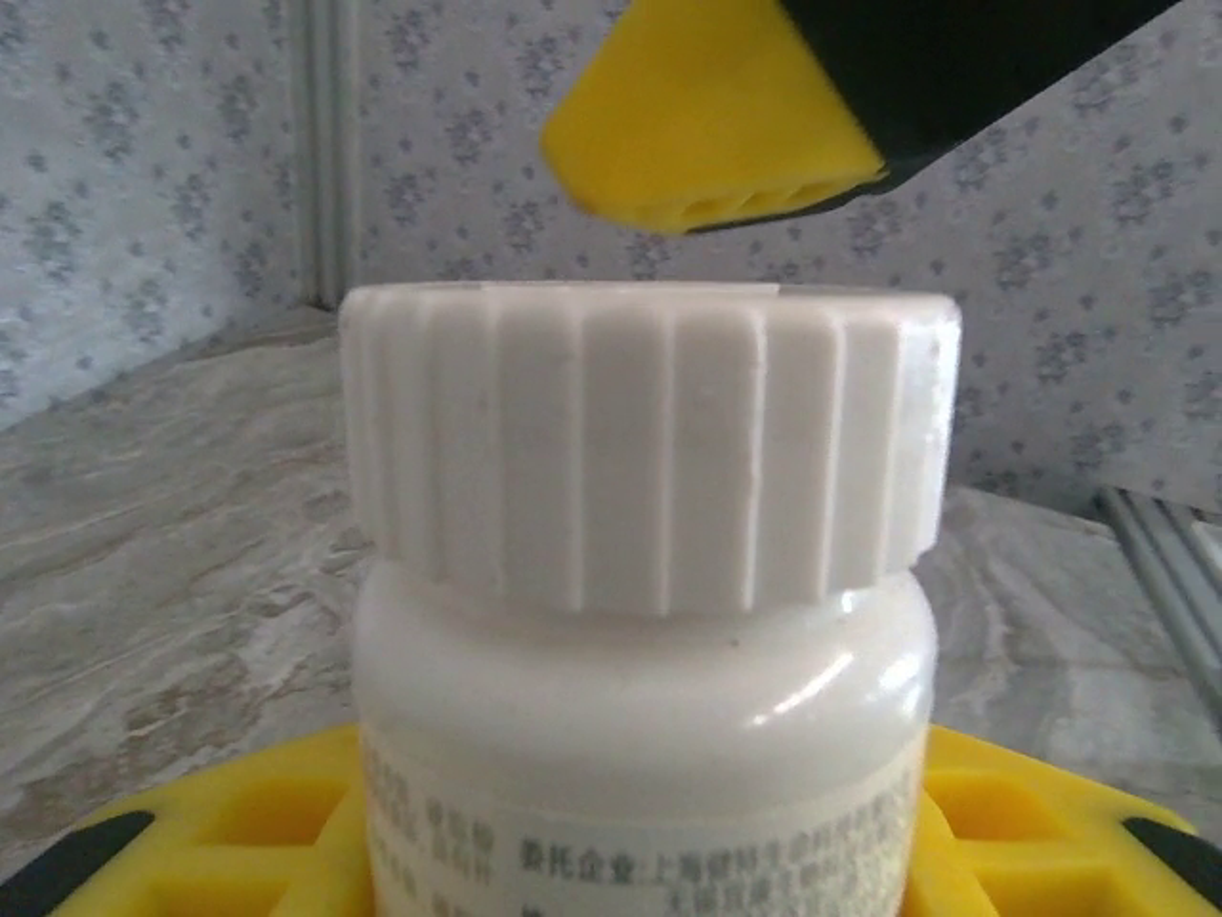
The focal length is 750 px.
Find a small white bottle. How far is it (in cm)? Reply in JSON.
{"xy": [652, 501], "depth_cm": 3.9}
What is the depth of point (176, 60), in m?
0.512
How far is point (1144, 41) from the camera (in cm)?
49.1
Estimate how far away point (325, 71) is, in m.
0.626
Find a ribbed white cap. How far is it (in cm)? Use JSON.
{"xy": [569, 447], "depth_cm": 3.8}
